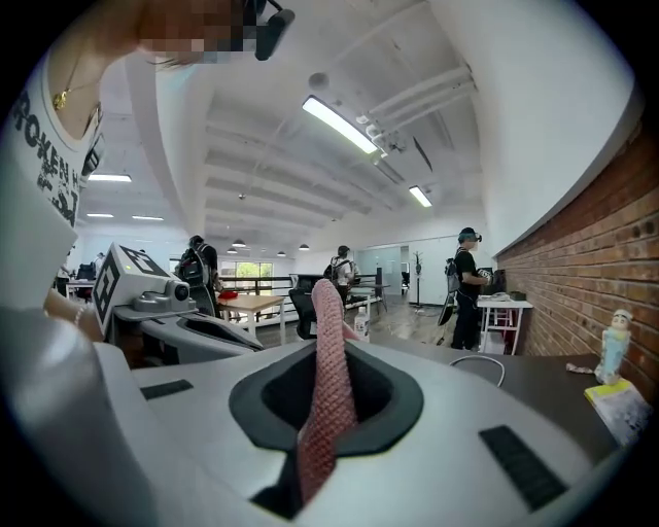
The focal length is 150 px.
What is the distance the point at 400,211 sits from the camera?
5.424m

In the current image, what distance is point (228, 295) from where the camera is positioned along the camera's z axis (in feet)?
5.987

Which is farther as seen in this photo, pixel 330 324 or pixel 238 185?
pixel 238 185

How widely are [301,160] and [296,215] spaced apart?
8.755ft

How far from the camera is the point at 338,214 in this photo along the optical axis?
5743mm

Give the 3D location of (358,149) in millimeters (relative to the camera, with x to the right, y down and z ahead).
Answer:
(541, -2249, 2681)

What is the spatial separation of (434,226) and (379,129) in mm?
4235

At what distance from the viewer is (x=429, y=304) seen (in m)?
4.658

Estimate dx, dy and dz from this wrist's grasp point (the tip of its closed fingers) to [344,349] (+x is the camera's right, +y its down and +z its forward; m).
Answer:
(0.014, -0.001, -0.023)

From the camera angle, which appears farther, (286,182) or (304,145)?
(286,182)

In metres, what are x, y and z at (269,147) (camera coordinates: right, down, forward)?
(-1.188, -2.174, 2.432)

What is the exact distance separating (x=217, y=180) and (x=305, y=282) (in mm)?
4008

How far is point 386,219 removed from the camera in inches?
223.08

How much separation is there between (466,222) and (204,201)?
797.2cm

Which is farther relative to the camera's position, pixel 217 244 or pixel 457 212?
pixel 217 244

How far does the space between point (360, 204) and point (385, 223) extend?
121.2 cm

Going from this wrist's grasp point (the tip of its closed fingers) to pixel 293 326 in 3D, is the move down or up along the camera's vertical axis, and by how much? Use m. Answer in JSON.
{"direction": "down", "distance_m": 1.312}

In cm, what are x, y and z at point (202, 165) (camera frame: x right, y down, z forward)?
(-289.2, -216.4, 251.4)

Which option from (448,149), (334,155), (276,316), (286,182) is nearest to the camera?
(448,149)

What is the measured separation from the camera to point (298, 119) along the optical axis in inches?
75.46

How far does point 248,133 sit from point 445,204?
5574 millimetres

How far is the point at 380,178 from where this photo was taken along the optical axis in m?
3.747

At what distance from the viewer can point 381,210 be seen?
5.729 metres

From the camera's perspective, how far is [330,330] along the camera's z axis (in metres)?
0.091

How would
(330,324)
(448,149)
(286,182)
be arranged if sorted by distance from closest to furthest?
(330,324)
(448,149)
(286,182)

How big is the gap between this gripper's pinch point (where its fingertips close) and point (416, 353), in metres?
0.720

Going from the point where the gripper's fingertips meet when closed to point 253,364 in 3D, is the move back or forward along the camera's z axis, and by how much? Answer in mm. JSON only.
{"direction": "back", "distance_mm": 47}
